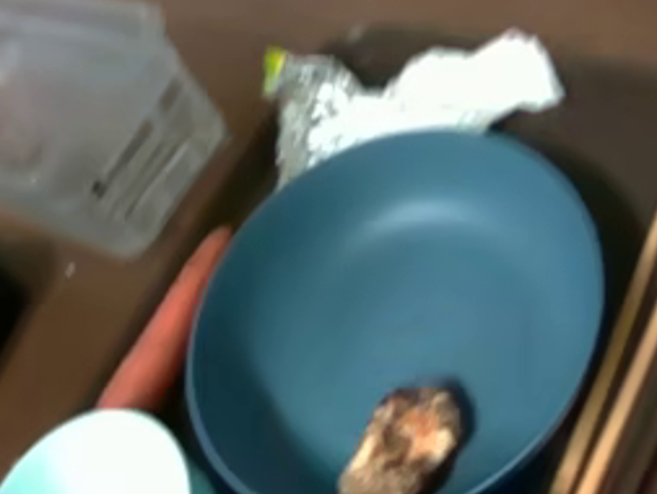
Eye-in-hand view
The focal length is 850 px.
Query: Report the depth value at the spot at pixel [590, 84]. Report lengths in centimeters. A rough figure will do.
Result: It's roughly 46 cm from the lens.
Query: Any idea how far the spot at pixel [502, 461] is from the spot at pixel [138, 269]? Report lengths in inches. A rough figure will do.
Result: I'd say 11 in.
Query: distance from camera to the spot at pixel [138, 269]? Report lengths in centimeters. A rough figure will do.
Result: Maybe 55 cm.
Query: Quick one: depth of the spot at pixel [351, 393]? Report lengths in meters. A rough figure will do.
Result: That's 0.43 m.
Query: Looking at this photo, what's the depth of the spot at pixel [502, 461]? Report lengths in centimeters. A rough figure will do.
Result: 35 cm or so.
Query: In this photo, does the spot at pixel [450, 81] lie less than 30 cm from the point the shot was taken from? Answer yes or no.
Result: No.
